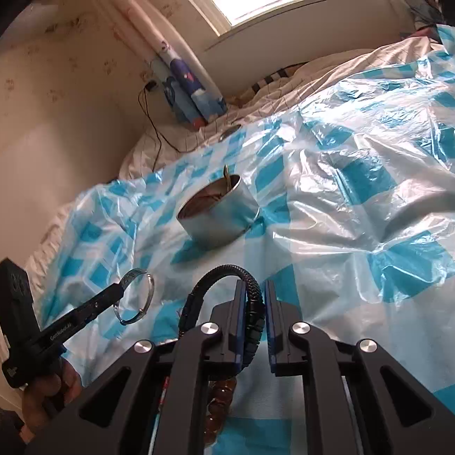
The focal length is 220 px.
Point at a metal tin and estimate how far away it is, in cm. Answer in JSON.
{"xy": [216, 215], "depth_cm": 23.4}
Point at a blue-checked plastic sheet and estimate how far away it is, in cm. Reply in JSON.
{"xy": [393, 187], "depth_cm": 16.3}
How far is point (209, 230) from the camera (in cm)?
24.3
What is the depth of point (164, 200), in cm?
53.7
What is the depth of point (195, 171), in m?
0.58
